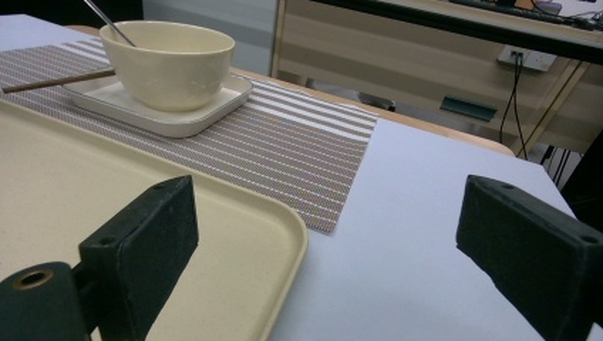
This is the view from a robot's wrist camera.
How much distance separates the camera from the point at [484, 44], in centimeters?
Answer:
115.1 centimeters
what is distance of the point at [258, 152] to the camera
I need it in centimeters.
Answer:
27.7 centimeters
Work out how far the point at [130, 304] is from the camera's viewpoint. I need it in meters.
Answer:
0.062 meters
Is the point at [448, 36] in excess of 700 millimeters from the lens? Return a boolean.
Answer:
true
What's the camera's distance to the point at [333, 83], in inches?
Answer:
56.8 inches
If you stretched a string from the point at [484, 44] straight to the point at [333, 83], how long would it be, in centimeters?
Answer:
61.4 centimeters
